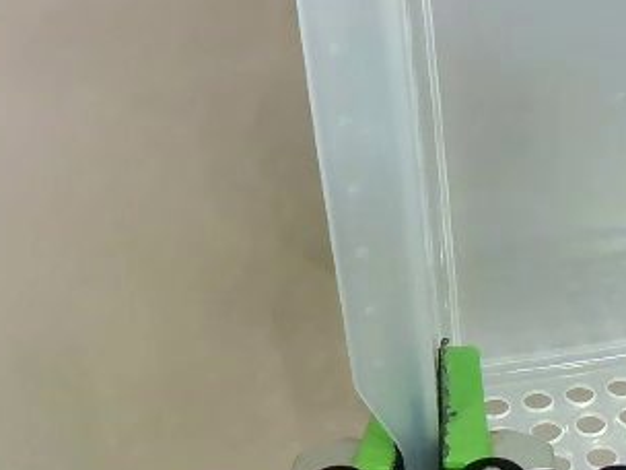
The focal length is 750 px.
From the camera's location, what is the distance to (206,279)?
0.217 metres

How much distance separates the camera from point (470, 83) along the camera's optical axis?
0.188 m

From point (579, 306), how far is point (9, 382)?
0.627ft

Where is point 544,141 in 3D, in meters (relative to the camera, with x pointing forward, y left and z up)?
(0.194, -0.062, 0.025)

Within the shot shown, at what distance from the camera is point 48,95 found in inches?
7.86

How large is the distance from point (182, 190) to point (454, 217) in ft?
0.249

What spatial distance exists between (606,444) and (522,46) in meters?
0.112

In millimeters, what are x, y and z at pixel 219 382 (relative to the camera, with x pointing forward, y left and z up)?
(232, 30, -46)

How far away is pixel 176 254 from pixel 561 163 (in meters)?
0.112

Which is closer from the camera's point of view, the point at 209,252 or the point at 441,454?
the point at 441,454

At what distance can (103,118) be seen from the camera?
0.201 m

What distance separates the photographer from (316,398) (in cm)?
23.0

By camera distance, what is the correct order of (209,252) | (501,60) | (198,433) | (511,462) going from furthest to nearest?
(198,433) > (209,252) > (501,60) > (511,462)

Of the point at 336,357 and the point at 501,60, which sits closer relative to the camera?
the point at 501,60

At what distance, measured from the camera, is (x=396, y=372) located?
0.386ft

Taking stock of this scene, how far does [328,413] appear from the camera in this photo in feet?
0.760

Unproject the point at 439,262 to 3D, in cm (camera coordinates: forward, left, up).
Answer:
(20.5, -3.5, -0.8)

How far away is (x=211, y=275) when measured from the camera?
216 millimetres

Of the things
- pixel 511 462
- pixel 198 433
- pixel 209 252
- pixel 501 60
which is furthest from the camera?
pixel 198 433

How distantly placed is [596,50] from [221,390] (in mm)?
151

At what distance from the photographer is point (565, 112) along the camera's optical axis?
0.623 feet

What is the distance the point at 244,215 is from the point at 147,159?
3.1 cm

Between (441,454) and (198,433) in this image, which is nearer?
(441,454)
